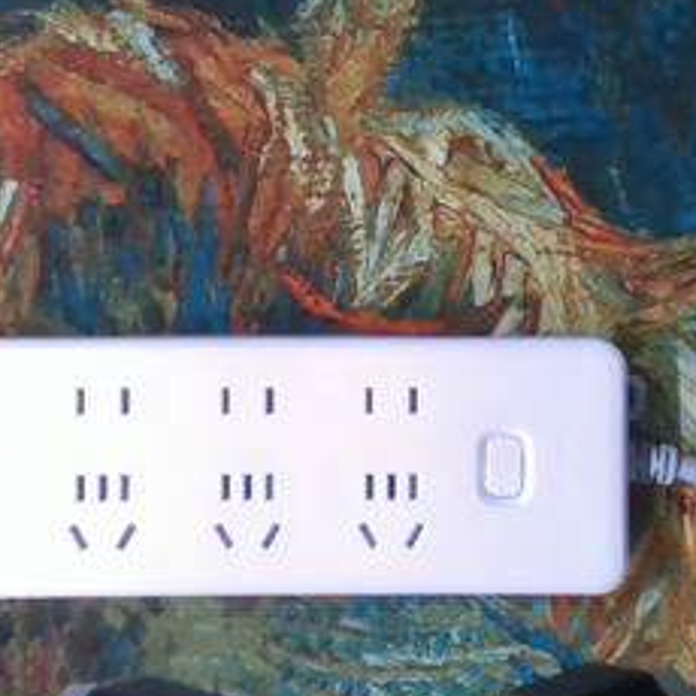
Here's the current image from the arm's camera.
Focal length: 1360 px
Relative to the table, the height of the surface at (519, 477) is twenty-seven millimetres.
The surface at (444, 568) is twenty-seven millimetres above the table.
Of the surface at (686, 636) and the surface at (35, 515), the surface at (686, 636) is lower.
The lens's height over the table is four hundred twenty-seven millimetres.
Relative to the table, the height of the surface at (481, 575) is twenty-seven millimetres.
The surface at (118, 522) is twenty-nine millimetres above the table.
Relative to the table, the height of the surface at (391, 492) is twenty-nine millimetres.
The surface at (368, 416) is twenty-eight millimetres above the table.
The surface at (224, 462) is twenty-nine millimetres above the table.
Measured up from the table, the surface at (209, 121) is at zero millimetres.
